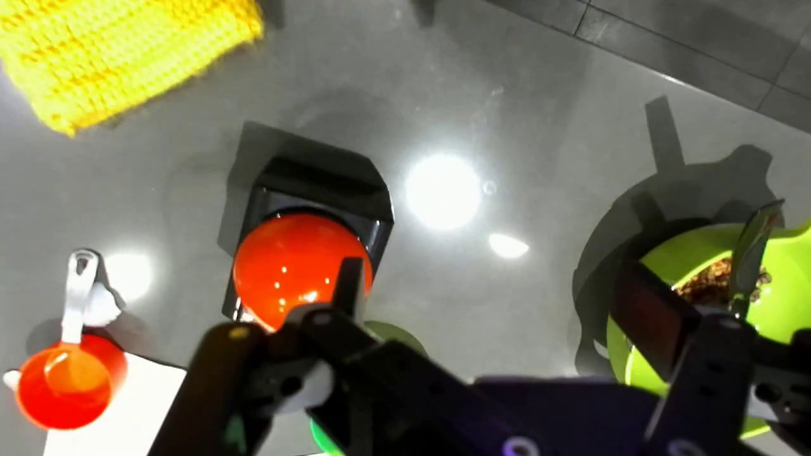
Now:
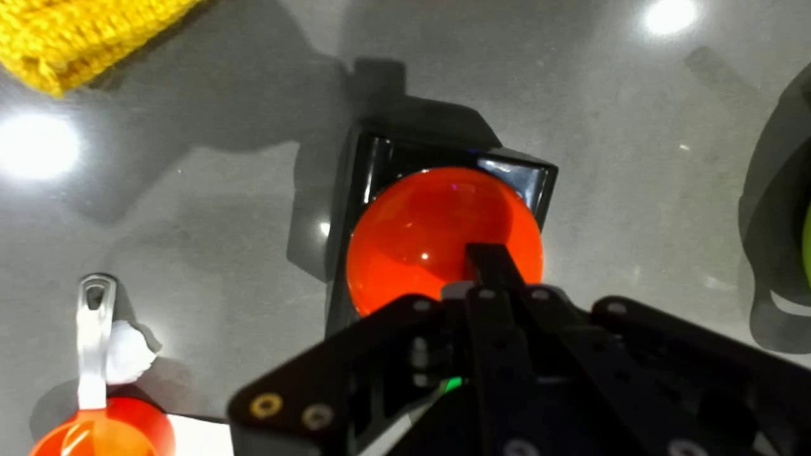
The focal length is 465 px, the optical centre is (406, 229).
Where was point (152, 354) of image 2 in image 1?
[118, 310]
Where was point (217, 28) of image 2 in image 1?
[190, 95]
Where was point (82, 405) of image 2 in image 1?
[63, 338]
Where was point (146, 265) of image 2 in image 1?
[121, 248]
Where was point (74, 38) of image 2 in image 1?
[86, 106]
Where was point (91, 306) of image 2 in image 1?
[78, 270]
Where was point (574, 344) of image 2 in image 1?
on the gripper
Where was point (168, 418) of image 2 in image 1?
[125, 355]
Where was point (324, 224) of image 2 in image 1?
hidden
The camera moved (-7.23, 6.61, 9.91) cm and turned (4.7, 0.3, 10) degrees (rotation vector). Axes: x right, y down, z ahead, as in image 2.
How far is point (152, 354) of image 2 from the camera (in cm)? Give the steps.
Match in image 1: (118, 310)
Lens distortion: small
Corrected for the turn = (118, 310) rotated by (-4.7, -0.3, -10) degrees = (130, 401)
Disparity in y = 401 - 354 = 47 px
Pixels from centre = 401 - 229 = 172 px
Depth = (focal length * move down - pixels from centre * move ahead) / disparity = (465 * 6.61 - 172 * 9.91) / 47 = (3073.65 - 1704.52) / 47 = 1369.13 / 47 = 29.1 cm
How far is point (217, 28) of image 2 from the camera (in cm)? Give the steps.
Match in image 1: (190, 95)
Lens distortion: small
Corrected for the turn = (190, 95) rotated by (-4.7, -0.3, -10) degrees = (174, 174)
Disparity in y = 174 - 28 = 146 px
Pixels from centre = 174 - 229 = -55 px
Depth = (focal length * move down - pixels from centre * move ahead) / disparity = (465 * 6.61 - (-55) * 9.91) / 146 = (3073.65 - (-545.05)) / 146 = 3618.7 / 146 = 24.8 cm
